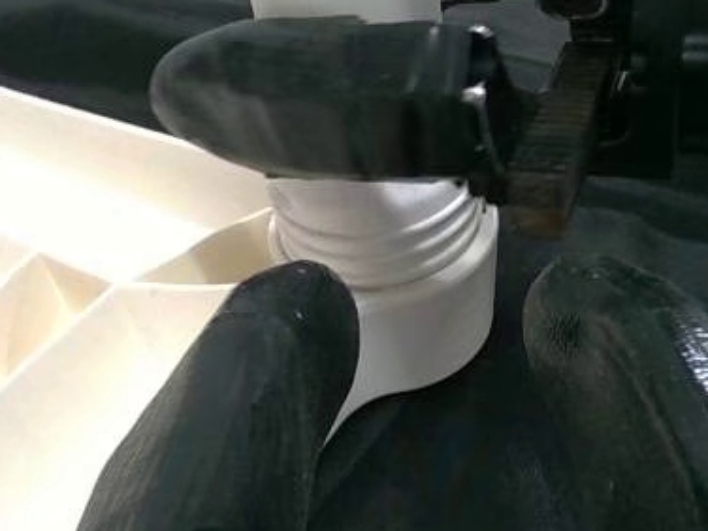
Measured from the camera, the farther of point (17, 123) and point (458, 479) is point (17, 123).
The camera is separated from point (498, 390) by 0.173 m.
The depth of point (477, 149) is 0.105 m.
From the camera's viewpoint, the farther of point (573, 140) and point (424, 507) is point (424, 507).
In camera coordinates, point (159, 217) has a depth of 0.214 m.
